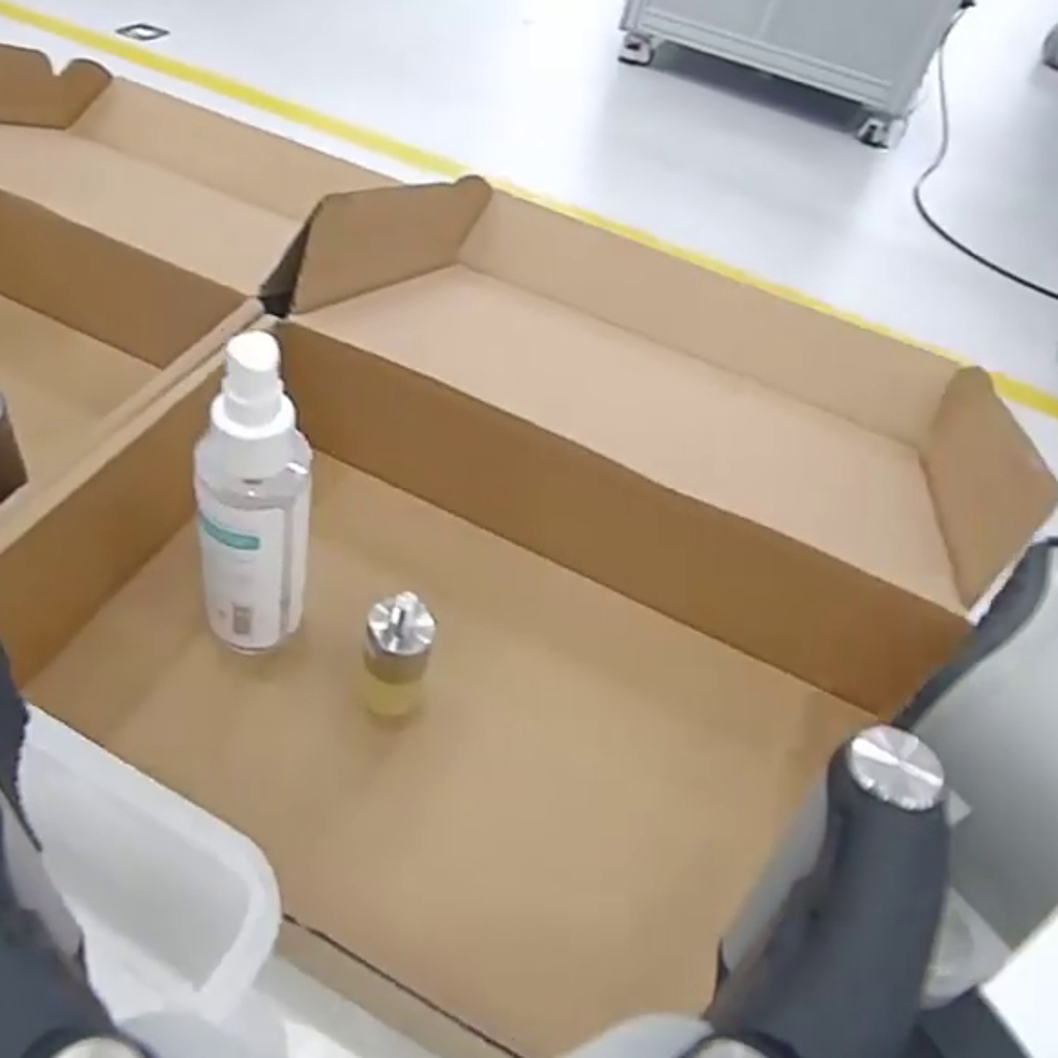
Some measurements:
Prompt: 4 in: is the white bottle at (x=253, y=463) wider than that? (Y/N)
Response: N

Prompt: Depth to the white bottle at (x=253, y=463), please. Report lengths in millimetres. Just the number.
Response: 279

